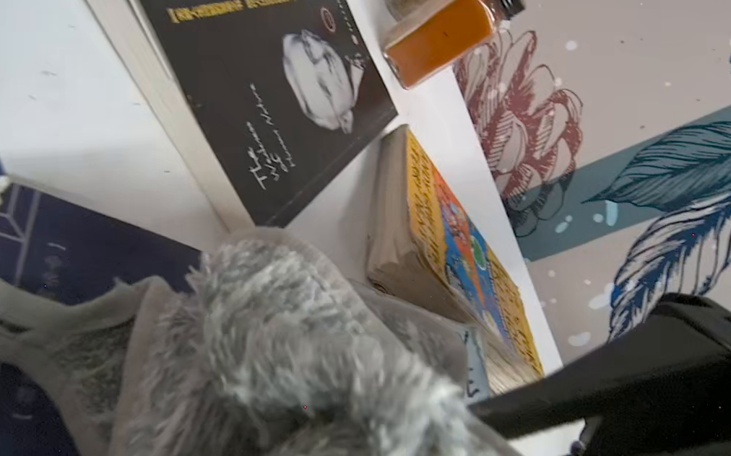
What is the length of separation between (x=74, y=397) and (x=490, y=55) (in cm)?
63.5

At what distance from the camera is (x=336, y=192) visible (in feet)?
0.98

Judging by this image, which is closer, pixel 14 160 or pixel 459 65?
pixel 14 160

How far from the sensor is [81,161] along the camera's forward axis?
16.3 cm

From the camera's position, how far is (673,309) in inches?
5.59

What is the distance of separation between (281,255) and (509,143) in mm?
620

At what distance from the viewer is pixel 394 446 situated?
7.8 cm

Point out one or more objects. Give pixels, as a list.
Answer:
- cloth (295, 409)

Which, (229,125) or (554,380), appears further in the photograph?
(229,125)

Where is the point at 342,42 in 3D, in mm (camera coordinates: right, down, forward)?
(-18, -114, 342)

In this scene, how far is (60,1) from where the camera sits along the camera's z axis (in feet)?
0.59

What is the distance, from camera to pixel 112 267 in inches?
5.73

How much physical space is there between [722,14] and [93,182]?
627 mm

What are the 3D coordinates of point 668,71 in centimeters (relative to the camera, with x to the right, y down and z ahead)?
(32.1, -15.2, 58.7)

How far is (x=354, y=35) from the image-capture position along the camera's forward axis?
0.36 m

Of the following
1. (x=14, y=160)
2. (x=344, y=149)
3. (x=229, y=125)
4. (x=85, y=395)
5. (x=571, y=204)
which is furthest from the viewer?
(x=571, y=204)

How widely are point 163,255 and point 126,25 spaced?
3.45 inches

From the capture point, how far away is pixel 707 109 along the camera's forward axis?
57.7cm
